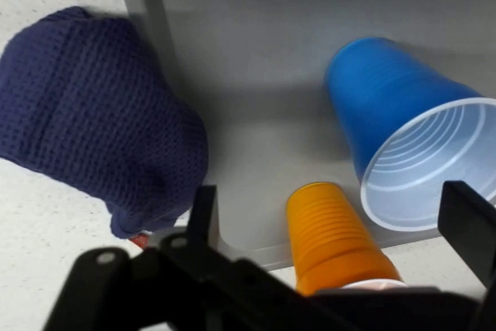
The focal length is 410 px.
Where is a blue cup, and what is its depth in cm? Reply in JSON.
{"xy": [432, 134], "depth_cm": 26.8}
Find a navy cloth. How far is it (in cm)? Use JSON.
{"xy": [82, 117], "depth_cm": 21.6}
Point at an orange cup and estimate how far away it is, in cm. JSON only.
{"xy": [339, 258], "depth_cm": 30.3}
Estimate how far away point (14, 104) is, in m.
0.206
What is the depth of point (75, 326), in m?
0.083
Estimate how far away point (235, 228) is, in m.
0.405
